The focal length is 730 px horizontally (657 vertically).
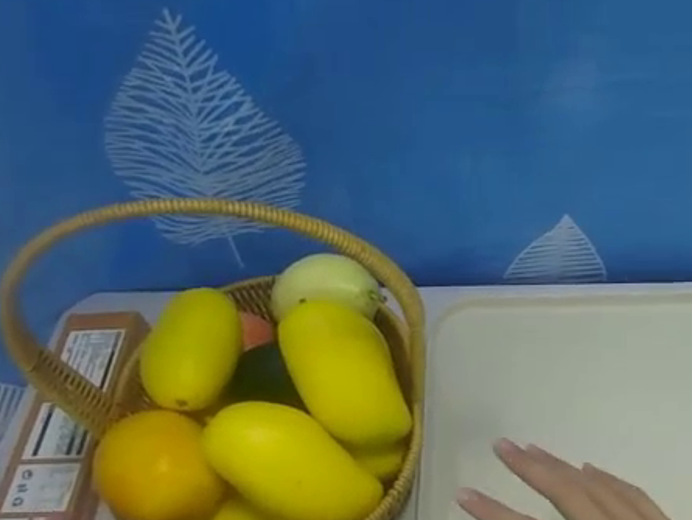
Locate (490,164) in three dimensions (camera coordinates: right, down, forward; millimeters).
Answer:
(118, -85, 599)

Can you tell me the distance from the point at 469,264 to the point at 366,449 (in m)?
0.27

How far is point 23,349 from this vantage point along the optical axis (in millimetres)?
452

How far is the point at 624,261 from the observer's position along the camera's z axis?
26.04 inches

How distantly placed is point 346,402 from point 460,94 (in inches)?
10.43

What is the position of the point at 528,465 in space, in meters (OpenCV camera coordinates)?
(0.099, 0.124, 0.379)

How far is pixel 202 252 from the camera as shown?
699 millimetres

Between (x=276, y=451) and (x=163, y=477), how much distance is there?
7.3 cm

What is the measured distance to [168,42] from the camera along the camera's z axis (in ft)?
1.80

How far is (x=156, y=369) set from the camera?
497 mm

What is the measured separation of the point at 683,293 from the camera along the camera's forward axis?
0.63m

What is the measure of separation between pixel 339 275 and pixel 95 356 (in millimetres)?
246

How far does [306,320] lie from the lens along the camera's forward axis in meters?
0.47

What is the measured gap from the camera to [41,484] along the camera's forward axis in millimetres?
554

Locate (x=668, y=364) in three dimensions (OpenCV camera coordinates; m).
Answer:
(0.250, 0.088, 0.539)

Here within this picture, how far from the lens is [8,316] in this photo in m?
0.43
